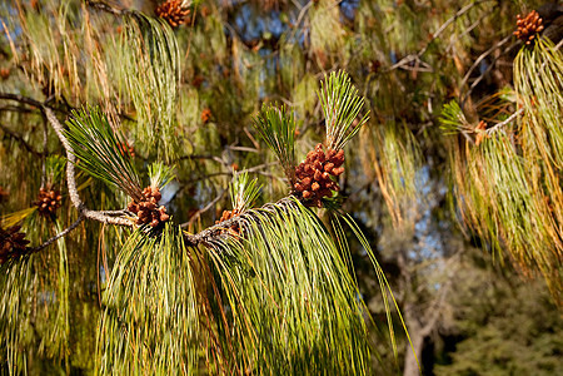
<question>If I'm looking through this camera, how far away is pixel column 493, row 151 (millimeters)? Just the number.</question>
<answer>789</answer>
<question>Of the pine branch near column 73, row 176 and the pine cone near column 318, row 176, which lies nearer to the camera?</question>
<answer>pine cone</answer>
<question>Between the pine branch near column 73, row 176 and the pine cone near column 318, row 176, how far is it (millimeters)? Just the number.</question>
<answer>286</answer>
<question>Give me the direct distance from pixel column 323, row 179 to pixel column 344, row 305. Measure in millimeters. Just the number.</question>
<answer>112</answer>
